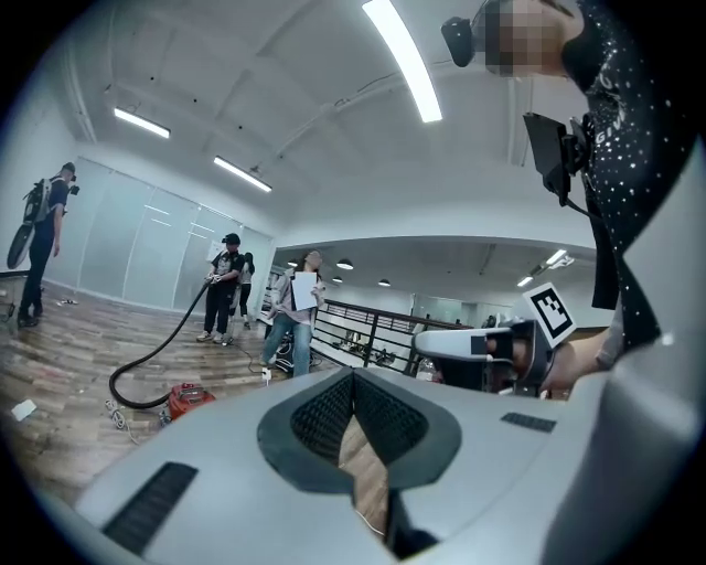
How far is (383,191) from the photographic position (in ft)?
9.496

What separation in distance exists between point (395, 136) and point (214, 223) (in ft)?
13.876

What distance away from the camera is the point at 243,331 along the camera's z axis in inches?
117.78

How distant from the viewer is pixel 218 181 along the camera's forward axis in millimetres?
2968

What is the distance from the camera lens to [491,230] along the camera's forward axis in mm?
1821

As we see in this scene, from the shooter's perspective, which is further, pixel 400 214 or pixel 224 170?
pixel 224 170

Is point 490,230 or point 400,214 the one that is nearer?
point 490,230

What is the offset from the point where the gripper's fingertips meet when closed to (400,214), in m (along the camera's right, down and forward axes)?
(0.785, -1.203, 2.500)

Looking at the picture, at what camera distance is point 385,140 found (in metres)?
2.402

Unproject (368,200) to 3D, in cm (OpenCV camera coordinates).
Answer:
(30.2, -162.0, 303.7)

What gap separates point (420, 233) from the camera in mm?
2371

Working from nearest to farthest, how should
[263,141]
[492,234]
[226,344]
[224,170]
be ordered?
1. [492,234]
2. [226,344]
3. [263,141]
4. [224,170]

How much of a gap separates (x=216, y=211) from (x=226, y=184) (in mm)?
720

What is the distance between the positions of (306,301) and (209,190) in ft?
12.945

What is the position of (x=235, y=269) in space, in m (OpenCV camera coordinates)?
(-2.000, -0.229, 2.480)

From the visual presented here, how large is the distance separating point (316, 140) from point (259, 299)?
4175 mm

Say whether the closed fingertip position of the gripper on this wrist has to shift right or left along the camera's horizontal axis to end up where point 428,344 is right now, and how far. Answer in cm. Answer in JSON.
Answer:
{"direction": "right", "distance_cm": 8.1}

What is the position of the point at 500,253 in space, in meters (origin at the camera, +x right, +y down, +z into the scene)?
(4.908, -1.008, 4.472)

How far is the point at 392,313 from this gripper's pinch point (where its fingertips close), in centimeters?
245.6

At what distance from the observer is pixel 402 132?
7.089 feet

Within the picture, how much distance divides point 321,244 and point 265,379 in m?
2.859

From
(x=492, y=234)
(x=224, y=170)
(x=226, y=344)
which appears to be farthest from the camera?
(x=224, y=170)

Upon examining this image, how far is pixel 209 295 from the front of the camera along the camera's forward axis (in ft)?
7.813

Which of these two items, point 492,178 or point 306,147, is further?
point 306,147

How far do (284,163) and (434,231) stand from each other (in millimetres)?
3586

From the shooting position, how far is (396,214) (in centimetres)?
265.7

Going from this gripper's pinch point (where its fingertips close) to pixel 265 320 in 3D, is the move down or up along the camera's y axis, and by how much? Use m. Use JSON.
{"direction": "down", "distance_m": 0.993}
